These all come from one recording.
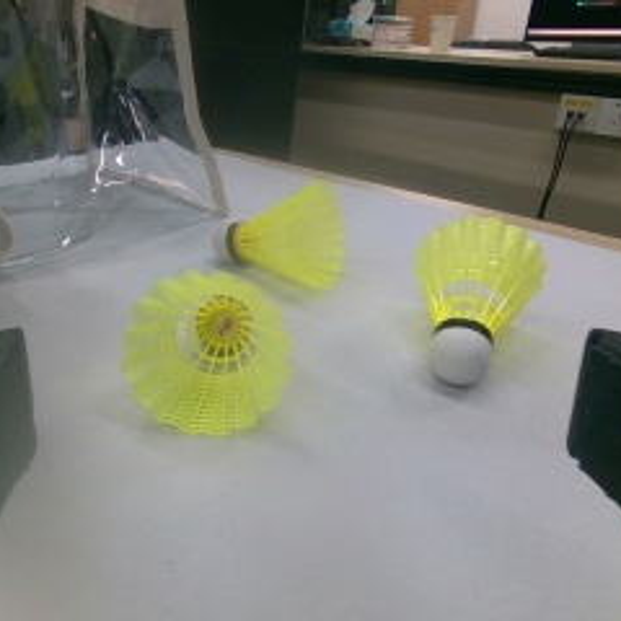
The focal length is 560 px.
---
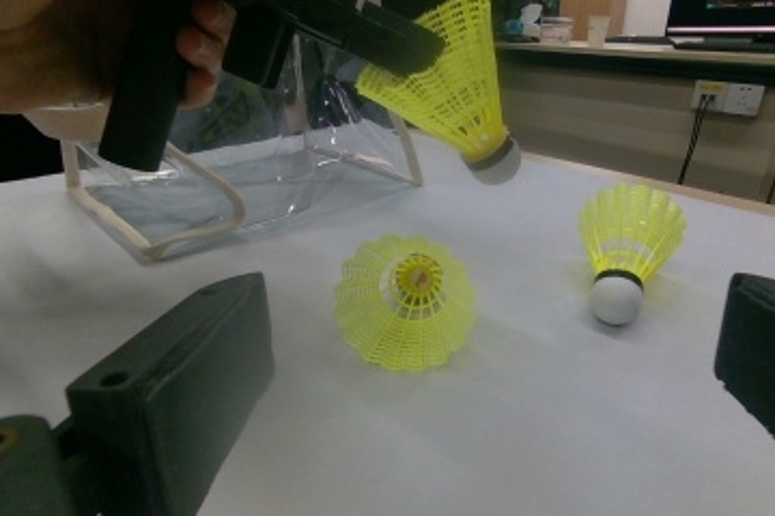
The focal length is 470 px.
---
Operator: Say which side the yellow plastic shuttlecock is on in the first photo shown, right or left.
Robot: left
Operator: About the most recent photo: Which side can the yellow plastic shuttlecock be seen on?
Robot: right
